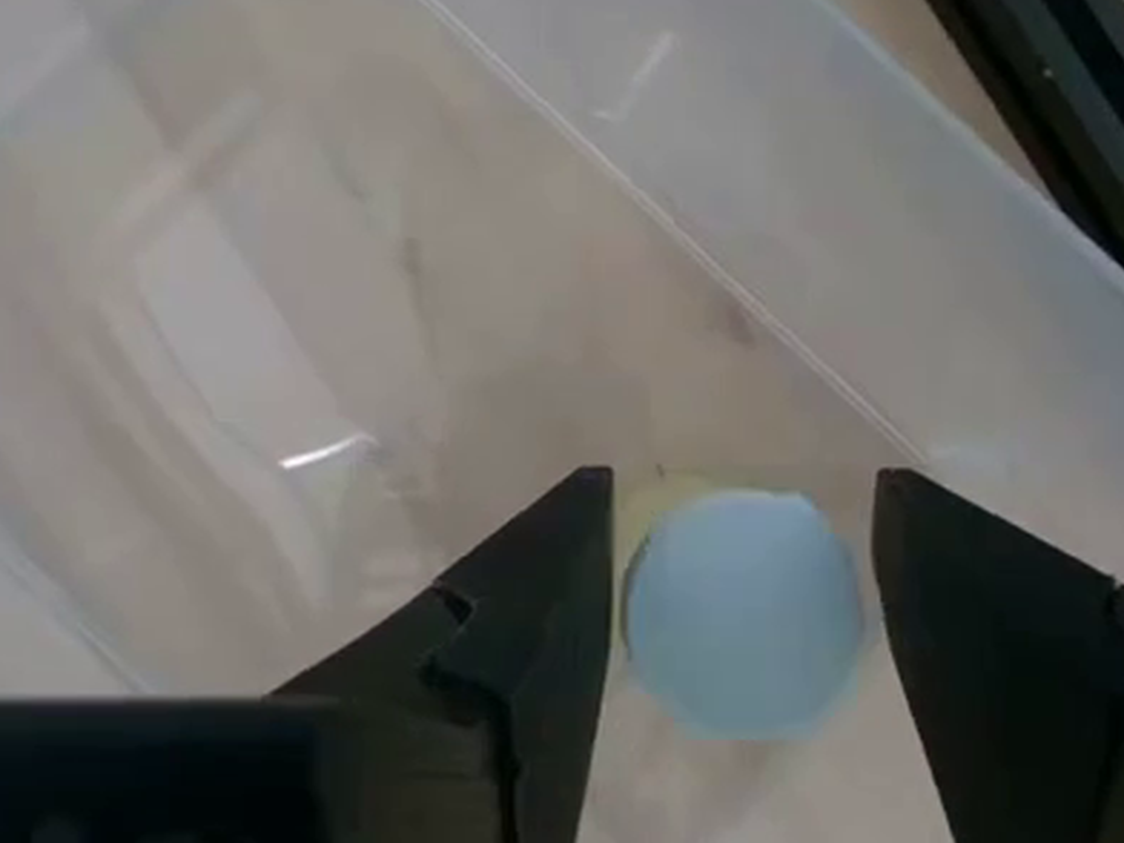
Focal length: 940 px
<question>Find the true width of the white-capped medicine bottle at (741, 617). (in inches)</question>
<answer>roughly 1.0 inches</answer>
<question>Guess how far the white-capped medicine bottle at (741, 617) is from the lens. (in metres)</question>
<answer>roughly 0.094 metres</answer>
